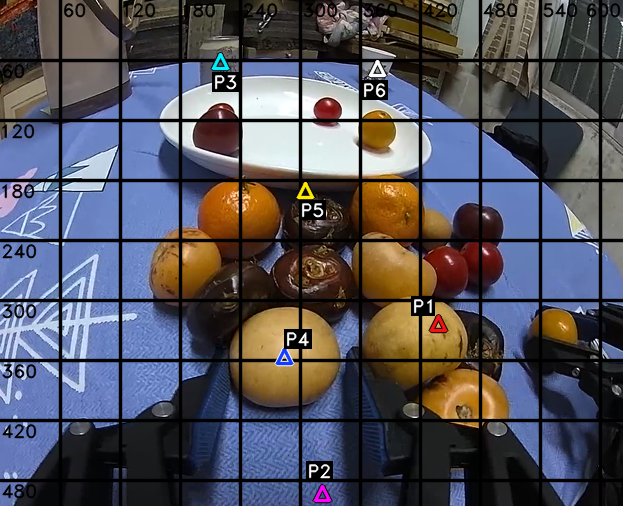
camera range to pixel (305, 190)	192 mm
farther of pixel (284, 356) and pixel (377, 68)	pixel (377, 68)
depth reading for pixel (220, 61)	344 mm
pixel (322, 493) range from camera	85 mm
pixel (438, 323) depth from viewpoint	100 mm
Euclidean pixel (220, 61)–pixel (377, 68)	313 mm
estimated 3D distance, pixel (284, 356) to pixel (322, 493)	60 mm
